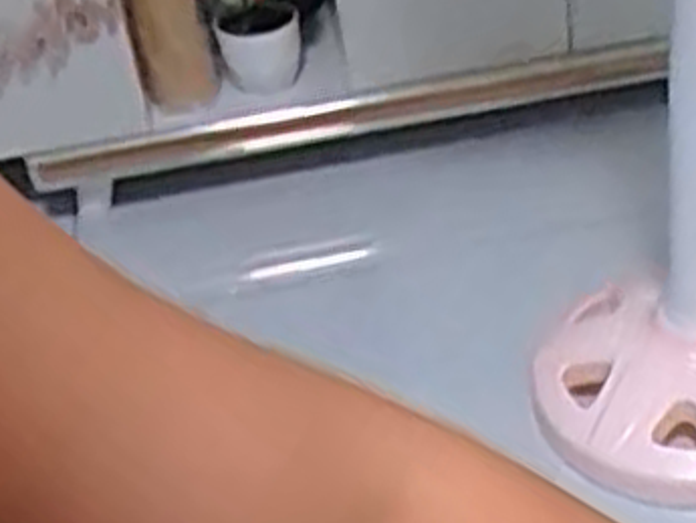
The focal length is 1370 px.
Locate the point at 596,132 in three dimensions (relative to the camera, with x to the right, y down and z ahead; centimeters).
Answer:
(27.5, -14.3, 149.7)

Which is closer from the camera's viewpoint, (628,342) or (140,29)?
(628,342)

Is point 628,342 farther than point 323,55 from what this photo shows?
No

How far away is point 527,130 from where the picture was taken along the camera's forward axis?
153.9cm

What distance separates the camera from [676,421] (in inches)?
43.37

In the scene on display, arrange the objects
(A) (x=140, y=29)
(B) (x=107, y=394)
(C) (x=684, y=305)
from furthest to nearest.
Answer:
(A) (x=140, y=29) > (C) (x=684, y=305) > (B) (x=107, y=394)

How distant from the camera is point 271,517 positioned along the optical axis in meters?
0.370

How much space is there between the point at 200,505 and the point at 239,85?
47.17 inches

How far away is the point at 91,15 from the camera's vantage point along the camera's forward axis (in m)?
1.401

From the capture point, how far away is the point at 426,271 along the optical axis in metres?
1.572

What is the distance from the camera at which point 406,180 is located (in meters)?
1.574

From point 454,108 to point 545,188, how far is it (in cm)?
13.7

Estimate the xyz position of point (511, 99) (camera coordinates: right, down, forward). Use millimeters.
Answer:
(182, -180, 1510)

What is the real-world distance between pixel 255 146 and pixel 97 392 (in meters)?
1.215

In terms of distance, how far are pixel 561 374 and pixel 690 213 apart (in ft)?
0.695

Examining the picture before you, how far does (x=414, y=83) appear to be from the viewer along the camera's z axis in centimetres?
150.3

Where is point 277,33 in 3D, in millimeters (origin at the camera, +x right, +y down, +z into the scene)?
(-76, -246, 1479)

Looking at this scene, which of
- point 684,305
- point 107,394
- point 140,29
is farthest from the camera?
point 140,29

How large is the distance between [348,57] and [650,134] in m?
0.342

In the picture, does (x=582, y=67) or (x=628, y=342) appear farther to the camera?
(x=582, y=67)

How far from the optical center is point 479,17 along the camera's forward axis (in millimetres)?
1436

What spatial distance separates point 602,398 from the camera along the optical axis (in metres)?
1.172

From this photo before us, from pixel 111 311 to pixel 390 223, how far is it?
1230 mm
